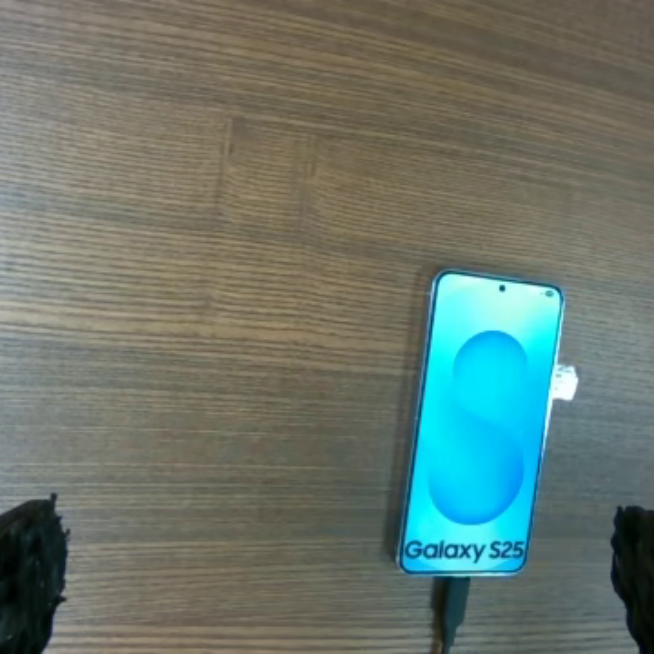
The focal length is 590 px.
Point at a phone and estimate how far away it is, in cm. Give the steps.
Location: (496, 315)
Edge pixels: (460, 574), (500, 279)
Size in the image = sqrt((500 - 460)^2 + (574 - 279)^2) = 298 px
Physical size: about 14.4 cm
Depth = focal length * physical size / size in the image = 590 * 14.4 / 298 = 28.5 cm
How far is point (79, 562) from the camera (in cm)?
24.5
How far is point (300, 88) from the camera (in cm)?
25.7
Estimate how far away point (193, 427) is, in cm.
25.4
